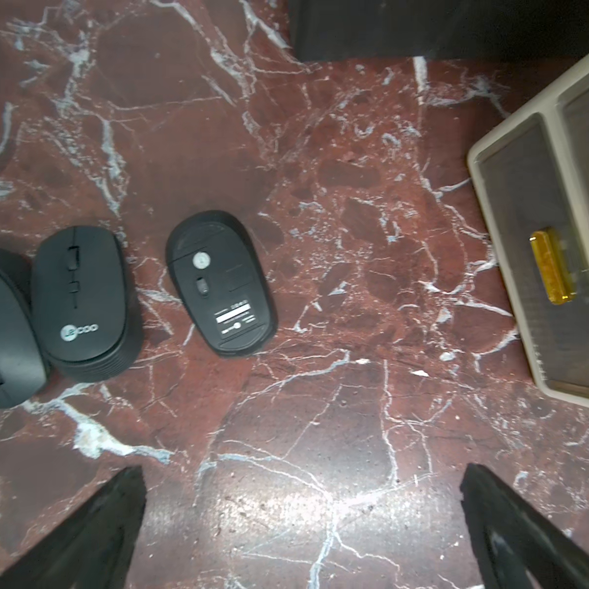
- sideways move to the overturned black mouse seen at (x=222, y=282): 54 mm to the left
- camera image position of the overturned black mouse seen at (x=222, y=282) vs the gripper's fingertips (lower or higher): higher
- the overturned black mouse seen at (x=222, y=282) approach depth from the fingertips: 140 mm
